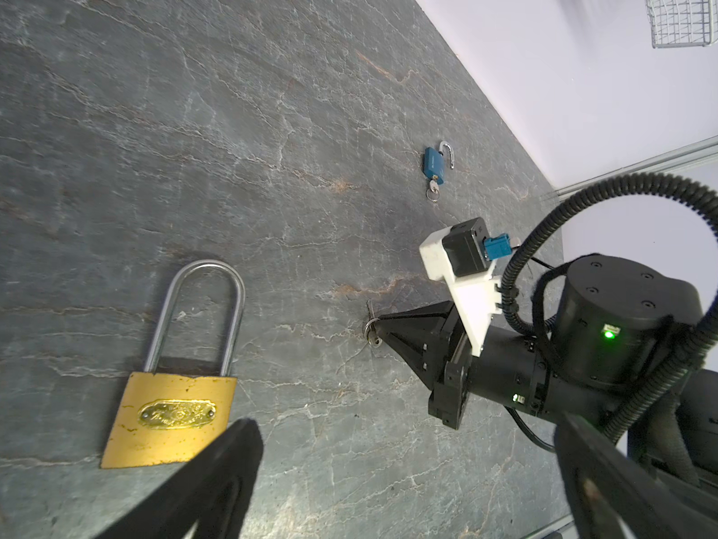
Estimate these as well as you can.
### If the two objects were actually the same size, which would look smaller in the image, the small blue padlock at x=433, y=158 or the gold padlock at x=173, y=410?
1. the gold padlock
2. the small blue padlock
2.

### To place a cup beside the small blue padlock at x=433, y=158 on the side away from the gold padlock at x=173, y=410, should it go left or right of the small blue padlock at x=433, y=158 in the image?
1. left
2. right
2.

### To bring the camera into contact with one of the small blue padlock at x=433, y=158 or the gold padlock at x=173, y=410, which needs less travel?
1. the small blue padlock
2. the gold padlock
2.

